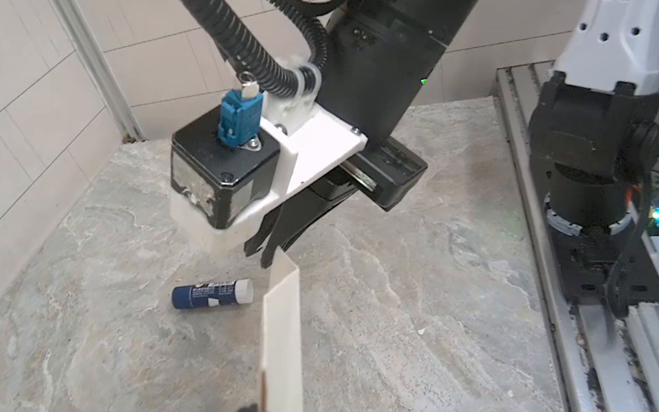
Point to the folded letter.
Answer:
(283,340)

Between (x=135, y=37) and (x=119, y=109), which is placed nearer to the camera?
(x=135, y=37)

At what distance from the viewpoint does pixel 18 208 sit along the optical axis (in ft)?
2.154

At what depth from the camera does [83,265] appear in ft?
2.009

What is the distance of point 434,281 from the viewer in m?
0.486

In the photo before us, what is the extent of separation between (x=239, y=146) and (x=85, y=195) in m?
0.733

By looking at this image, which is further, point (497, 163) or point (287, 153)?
point (497, 163)

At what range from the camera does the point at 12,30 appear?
0.645 metres

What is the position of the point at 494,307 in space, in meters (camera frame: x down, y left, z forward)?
(0.089, -0.151, 0.455)

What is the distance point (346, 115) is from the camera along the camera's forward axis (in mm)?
214

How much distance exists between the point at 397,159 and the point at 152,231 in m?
0.509

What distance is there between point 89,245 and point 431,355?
0.523m

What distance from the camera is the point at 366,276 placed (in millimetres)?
507

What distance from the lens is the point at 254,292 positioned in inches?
20.37

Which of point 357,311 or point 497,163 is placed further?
point 497,163

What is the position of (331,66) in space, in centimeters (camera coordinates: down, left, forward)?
(-6.3, 0.1, 21.0)

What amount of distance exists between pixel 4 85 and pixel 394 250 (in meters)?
0.660

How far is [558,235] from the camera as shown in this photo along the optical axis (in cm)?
48.7
